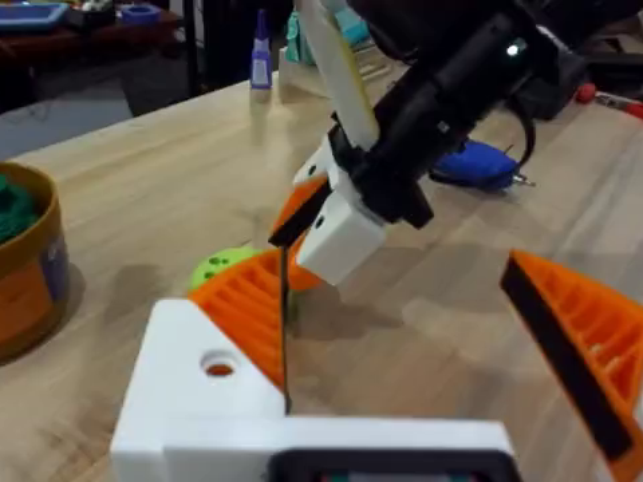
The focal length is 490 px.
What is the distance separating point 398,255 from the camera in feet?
1.563

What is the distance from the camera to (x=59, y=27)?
131.5 centimetres

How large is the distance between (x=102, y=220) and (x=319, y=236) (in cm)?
27.0

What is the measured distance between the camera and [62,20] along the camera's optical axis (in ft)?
4.329

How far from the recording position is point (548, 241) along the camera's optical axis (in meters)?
0.516

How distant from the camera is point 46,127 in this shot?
1367 mm

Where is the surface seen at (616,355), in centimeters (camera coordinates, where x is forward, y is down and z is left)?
(12.8, 2.9, -7.3)

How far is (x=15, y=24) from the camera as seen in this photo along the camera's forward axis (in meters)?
1.249

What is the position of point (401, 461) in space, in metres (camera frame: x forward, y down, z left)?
(0.083, 0.037, -0.013)

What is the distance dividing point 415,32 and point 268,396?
0.242 m

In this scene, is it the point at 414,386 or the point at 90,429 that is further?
the point at 414,386

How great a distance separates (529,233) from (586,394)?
1.398ft

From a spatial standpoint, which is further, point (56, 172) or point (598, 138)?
point (598, 138)

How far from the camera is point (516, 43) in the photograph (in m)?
0.282

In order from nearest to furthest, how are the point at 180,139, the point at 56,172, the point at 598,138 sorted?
the point at 56,172 → the point at 180,139 → the point at 598,138

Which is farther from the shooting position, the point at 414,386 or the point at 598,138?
the point at 598,138

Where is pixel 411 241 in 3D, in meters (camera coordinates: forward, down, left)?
(0.494, 0.001, -0.089)

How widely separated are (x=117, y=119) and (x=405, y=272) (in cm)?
128.5

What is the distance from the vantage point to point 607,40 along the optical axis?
4.604 ft

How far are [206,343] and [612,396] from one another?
0.094m

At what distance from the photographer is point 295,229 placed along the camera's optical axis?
0.387 metres

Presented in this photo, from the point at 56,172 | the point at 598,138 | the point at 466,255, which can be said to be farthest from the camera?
the point at 598,138

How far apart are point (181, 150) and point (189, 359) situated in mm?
540
